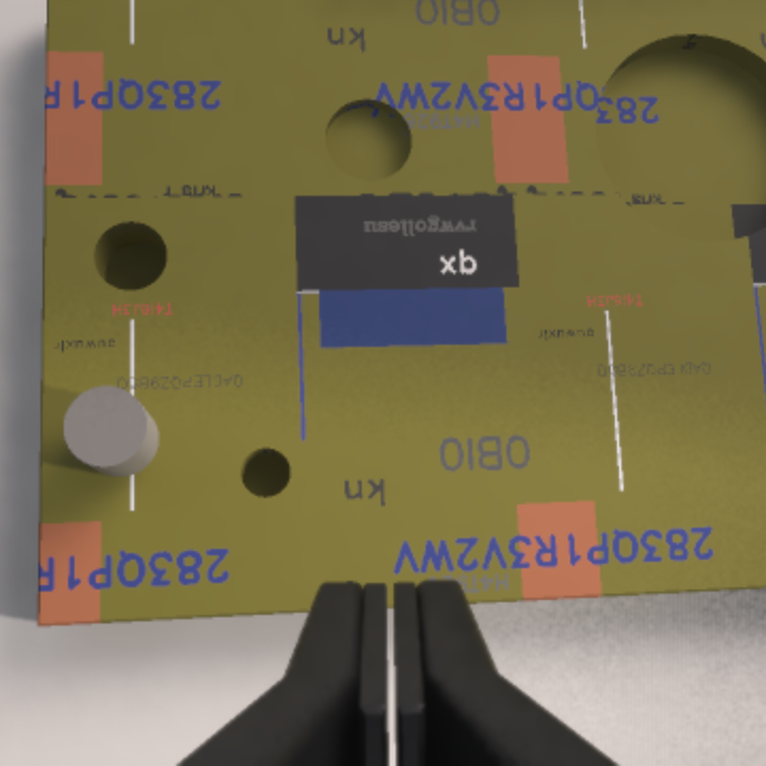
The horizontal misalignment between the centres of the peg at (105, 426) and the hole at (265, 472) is 2.5 cm.
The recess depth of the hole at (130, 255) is 1.2 cm.
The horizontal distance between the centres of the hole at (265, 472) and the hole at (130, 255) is 4.6 cm.
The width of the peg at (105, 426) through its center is 1.3 cm.
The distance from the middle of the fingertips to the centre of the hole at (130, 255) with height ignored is 7.6 cm.
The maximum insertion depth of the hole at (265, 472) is 0.8 cm.
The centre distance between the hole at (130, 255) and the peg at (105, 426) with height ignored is 3.3 cm.
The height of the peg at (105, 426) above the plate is 1.6 cm.
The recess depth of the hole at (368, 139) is 0.3 cm.
